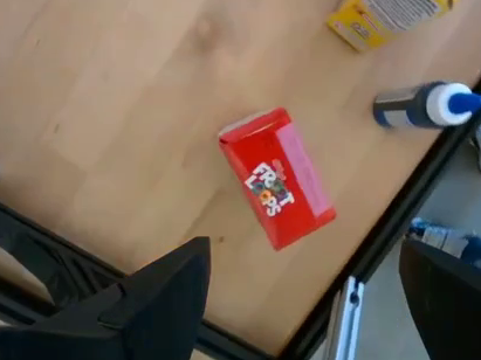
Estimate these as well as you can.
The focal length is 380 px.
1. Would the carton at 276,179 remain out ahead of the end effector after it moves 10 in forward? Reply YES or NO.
NO.
